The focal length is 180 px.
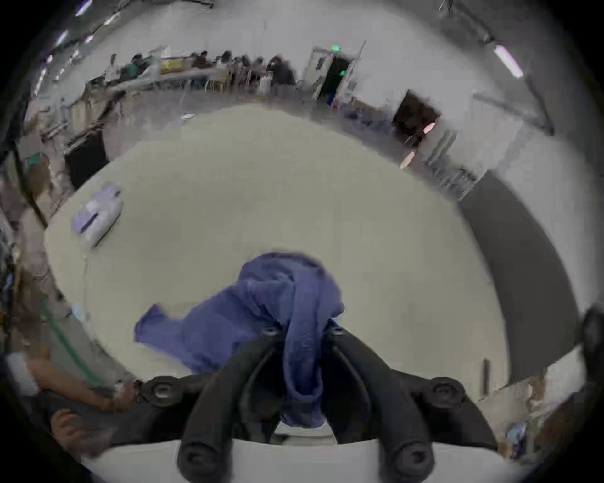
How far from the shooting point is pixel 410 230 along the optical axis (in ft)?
2.08

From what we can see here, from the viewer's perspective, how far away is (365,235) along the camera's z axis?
50.1cm

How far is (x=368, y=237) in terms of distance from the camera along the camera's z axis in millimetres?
499

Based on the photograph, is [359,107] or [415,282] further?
[359,107]

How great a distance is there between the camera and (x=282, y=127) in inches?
33.04

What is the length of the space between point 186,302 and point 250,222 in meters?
0.21

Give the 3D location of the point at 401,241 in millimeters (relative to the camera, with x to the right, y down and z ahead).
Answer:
(344, 0, 560)

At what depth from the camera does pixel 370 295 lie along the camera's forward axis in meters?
0.38

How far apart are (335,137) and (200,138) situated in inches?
33.70

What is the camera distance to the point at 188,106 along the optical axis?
1.90m

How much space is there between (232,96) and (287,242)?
4.27 metres

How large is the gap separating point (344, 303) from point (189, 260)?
12.15 inches

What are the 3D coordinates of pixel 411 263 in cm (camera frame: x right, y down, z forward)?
(35.4, 6.9, 51.0)

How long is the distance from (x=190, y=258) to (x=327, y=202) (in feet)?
1.31

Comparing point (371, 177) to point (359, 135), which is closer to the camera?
point (371, 177)

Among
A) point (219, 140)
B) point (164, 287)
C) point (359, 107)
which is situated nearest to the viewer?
point (164, 287)

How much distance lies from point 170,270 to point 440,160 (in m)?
7.24

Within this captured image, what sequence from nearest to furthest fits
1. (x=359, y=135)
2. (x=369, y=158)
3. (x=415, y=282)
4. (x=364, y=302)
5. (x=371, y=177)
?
(x=364, y=302) → (x=415, y=282) → (x=371, y=177) → (x=369, y=158) → (x=359, y=135)

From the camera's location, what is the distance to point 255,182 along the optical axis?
0.47 m

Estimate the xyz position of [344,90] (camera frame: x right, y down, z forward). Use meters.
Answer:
(1.451, -5.155, 4.560)

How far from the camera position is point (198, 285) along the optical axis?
26.5 centimetres

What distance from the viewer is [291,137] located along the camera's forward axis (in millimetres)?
778

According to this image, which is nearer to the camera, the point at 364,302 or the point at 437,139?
the point at 364,302
